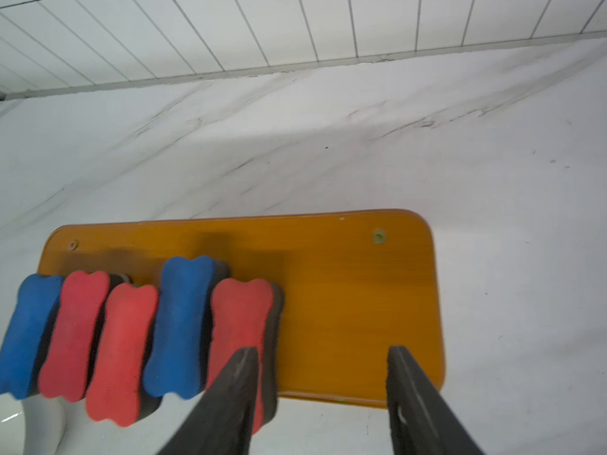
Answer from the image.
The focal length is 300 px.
> Left or right of the claw is the red eraser at [117, 395]?
a) left
b) right
a
> lateral delta fingertips to the blue eraser at [14, 373]
a) 19.9cm left
b) 19.9cm right
a
> How far does the arm still need to advance before the fingertips are even with the red eraser at [117, 395]?
a) 2.2cm
b) 4.1cm
c) 7.6cm
b
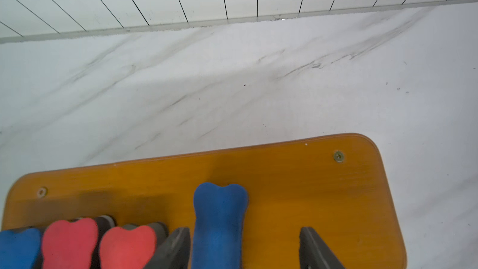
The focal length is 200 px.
> Left or right of the claw is the red eraser at [70, 239]?
a) left
b) right
a
> lateral delta fingertips to the blue eraser at [12, 253]
a) 15.7cm left
b) 15.7cm right
a
> How far does the arm still need to advance before the fingertips are even with the red eraser at [70, 239]?
a) 9.9cm
b) 2.6cm
c) 5.0cm
b
